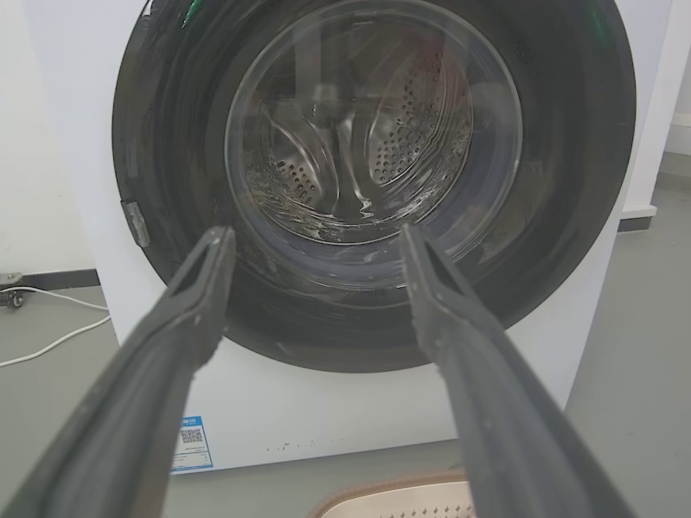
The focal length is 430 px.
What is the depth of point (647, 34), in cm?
41.3
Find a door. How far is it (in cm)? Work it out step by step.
Position in the image: (165, 129)
Edge pixels: (112, 143), (630, 143)
Size in pixels = 630 - 112 = 518 px
Actual size ≈ 48.3 cm
Depth = focal length * actual size / size in pixels = 430 * 48.3 / 518 = 40.1 cm
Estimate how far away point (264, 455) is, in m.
0.604
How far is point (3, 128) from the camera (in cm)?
93.0
